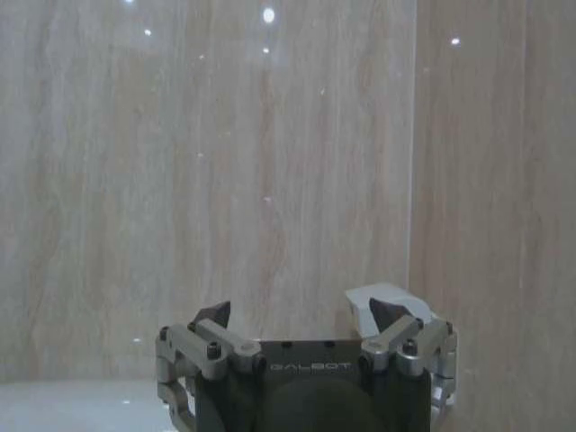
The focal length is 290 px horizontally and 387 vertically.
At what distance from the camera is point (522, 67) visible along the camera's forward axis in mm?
361

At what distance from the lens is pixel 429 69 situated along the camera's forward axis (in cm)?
57.2

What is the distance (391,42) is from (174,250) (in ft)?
1.77

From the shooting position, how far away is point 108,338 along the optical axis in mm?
526

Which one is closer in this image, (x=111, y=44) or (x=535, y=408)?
(x=535, y=408)

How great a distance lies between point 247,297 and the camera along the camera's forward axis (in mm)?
548

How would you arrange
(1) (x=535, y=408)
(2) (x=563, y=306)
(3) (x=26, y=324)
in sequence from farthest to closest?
1. (3) (x=26, y=324)
2. (1) (x=535, y=408)
3. (2) (x=563, y=306)

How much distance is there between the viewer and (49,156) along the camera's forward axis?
0.53 m

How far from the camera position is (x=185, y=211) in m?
0.55

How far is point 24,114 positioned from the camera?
526mm

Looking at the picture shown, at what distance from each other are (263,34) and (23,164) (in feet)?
1.56

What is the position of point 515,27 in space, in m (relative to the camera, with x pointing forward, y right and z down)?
(0.373, 0.291, -0.186)

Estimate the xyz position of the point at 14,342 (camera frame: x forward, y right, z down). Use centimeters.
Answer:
(50.1, -47.5, 16.0)

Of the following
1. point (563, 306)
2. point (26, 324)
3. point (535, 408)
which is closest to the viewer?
point (563, 306)

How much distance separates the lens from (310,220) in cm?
56.7

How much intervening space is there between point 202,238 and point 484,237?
46.6 centimetres

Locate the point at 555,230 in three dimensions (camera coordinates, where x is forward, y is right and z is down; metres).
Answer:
(0.314, 0.289, 0.009)

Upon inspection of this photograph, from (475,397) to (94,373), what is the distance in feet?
2.07

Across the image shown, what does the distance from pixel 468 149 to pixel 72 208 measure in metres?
0.69

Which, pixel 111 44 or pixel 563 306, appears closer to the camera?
pixel 563 306

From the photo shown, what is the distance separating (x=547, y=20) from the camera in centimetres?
33.2

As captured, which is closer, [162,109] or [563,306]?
[563,306]

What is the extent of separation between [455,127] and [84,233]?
67.2 cm
